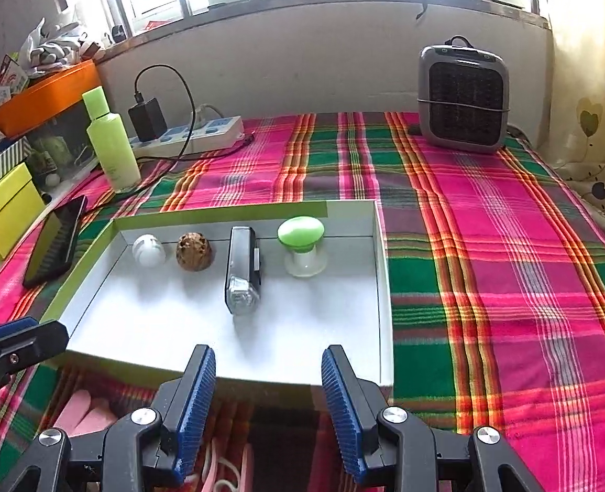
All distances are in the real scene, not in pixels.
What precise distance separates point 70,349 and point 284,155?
0.327 meters

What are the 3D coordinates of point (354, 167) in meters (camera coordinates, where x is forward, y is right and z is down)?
(0.350, 0.059, -0.087)

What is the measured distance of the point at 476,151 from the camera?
36.2 centimetres

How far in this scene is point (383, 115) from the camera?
0.484 m

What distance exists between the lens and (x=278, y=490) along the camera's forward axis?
12.6cm

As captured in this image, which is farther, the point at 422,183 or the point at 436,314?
the point at 422,183

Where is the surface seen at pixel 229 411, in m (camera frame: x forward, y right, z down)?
(0.161, -0.039, 0.093)

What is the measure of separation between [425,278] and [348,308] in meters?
0.063

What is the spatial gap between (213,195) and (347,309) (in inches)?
8.18

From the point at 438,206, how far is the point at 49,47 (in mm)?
679

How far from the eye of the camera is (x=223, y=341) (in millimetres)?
198

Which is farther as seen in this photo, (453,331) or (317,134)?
(317,134)

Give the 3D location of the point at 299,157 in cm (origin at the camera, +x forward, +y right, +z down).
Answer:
(39.4, -0.2, -11.1)

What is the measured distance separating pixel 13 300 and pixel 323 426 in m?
0.362

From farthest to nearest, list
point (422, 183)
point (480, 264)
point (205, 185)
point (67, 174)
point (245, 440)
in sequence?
point (67, 174) → point (205, 185) → point (422, 183) → point (480, 264) → point (245, 440)

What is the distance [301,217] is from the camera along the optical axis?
0.237 m

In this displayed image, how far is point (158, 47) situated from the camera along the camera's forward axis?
1.718 feet

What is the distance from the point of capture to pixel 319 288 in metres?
0.224

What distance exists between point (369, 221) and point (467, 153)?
0.743 ft

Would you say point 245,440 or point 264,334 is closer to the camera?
point 245,440

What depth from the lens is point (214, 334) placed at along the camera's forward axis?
7.97 inches

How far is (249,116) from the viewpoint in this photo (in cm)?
61.0

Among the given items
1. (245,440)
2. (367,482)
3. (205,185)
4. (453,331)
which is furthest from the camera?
(205,185)
